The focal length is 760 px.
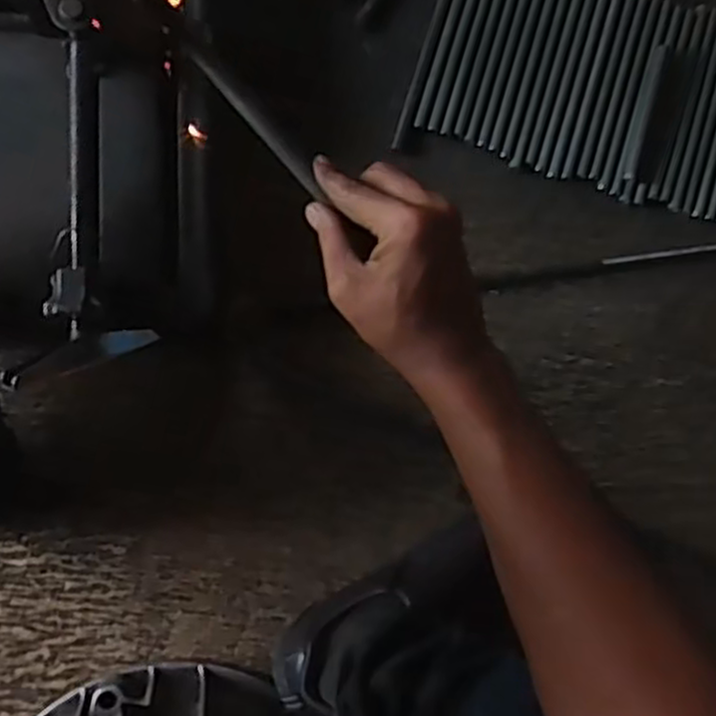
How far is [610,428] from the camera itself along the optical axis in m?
0.698

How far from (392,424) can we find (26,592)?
33.3 cm

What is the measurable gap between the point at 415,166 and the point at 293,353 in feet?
0.678

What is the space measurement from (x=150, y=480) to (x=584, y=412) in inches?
15.46

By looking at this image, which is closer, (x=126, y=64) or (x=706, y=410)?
(x=126, y=64)

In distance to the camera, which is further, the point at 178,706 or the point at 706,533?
the point at 706,533

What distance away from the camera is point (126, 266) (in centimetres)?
60.0

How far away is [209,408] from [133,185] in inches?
7.65

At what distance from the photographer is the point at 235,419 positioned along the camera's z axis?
65.3cm

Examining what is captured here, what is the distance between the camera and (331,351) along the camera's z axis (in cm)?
64.4

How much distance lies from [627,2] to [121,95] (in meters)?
0.484

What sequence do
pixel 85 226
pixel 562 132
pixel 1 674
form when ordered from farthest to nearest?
pixel 562 132 → pixel 1 674 → pixel 85 226

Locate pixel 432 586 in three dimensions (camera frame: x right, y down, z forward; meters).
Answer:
(0.056, 0.174, 0.576)

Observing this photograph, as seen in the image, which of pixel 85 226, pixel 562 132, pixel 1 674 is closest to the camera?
pixel 85 226

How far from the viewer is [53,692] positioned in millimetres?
619

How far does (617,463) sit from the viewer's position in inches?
27.41

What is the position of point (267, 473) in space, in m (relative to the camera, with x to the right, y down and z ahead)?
(-0.078, 0.099, 0.654)

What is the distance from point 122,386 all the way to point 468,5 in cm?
47.2

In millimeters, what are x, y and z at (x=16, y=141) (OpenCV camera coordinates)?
(-261, -166, 579)

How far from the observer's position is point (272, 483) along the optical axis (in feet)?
2.145

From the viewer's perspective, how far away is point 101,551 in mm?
636

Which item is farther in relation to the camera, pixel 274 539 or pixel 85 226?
pixel 274 539

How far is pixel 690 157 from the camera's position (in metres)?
0.722
